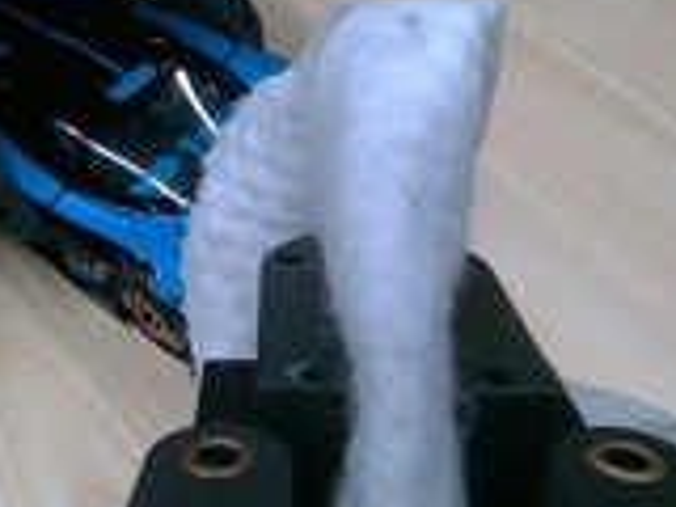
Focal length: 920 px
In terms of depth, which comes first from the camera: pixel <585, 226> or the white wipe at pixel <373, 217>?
That would be the white wipe at pixel <373, 217>.

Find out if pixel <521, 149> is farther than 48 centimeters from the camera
no

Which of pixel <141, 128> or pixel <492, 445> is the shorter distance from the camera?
It looks like pixel <492, 445> is nearer.

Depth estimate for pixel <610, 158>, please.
The depth is 21.9 centimeters.

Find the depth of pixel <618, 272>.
The depth is 19.8 centimeters.

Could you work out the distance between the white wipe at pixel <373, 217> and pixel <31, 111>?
About 13.0 centimeters apart.

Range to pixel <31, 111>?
Roughly 19.6 centimeters from the viewpoint.

